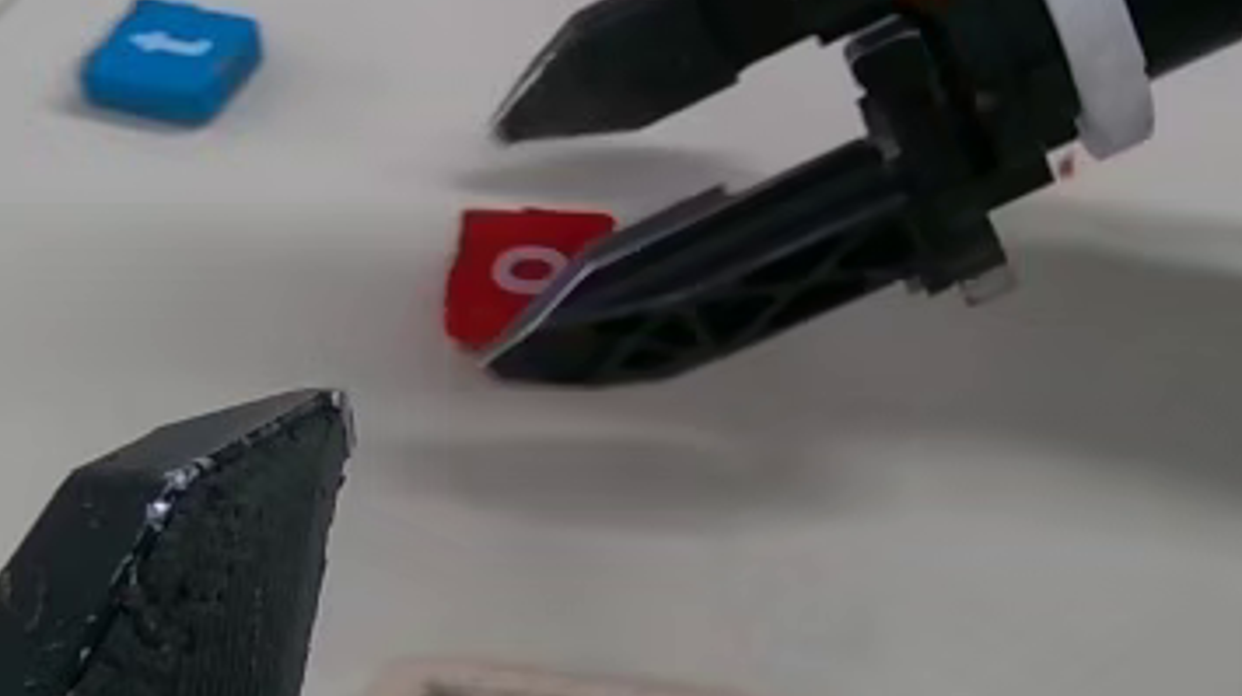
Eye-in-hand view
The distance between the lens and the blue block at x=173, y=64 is 0.30 metres.
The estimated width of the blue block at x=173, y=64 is 0.03 metres.
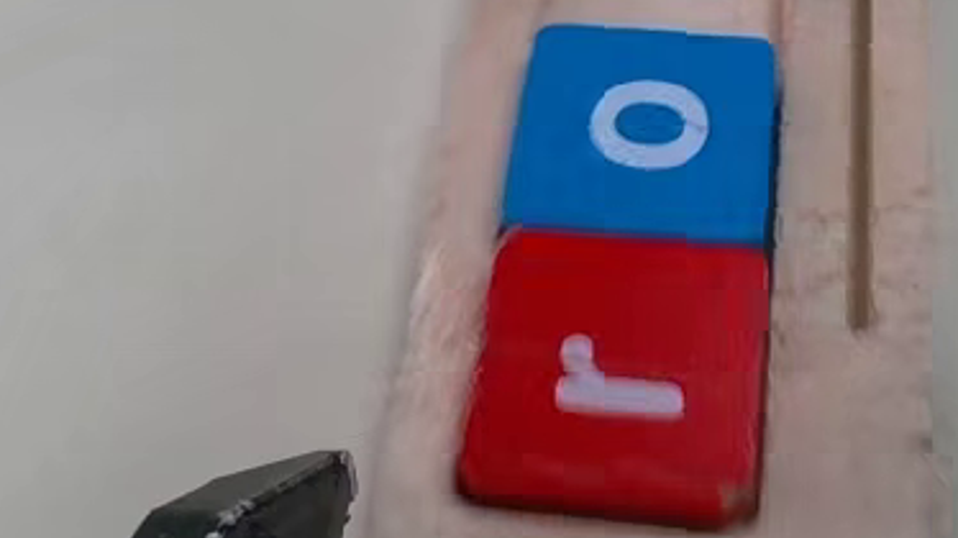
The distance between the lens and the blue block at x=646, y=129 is 0.12 metres.
